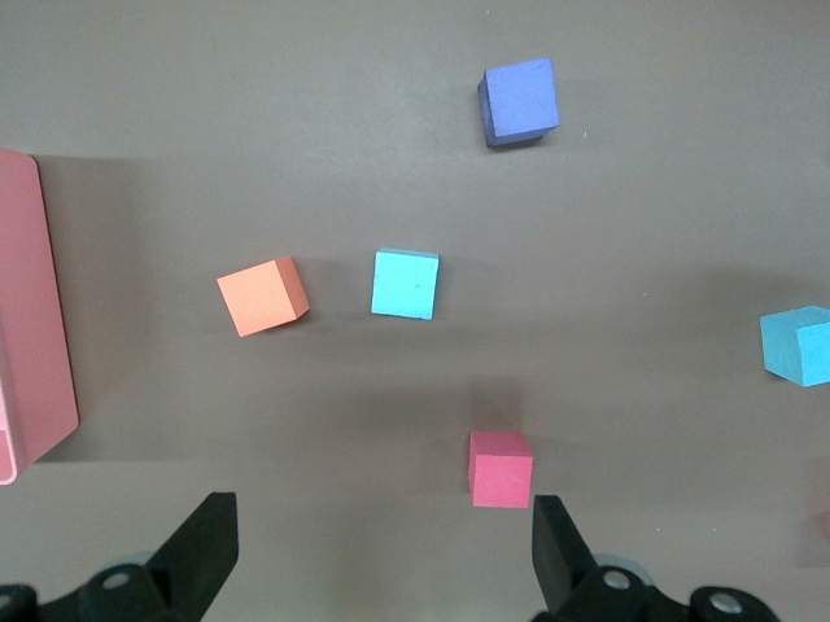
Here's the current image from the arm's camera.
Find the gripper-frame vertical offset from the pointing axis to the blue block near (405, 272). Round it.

The up/down offset of the blue block near (405, 272) from the tool axis, in gripper coordinates, is 3 inches up.

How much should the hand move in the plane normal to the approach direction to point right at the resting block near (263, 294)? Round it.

You'd move 5 inches to the left and 2 inches up.

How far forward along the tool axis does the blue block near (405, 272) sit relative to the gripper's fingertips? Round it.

13 inches.

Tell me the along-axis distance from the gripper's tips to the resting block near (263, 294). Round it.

Looks like 13 inches.

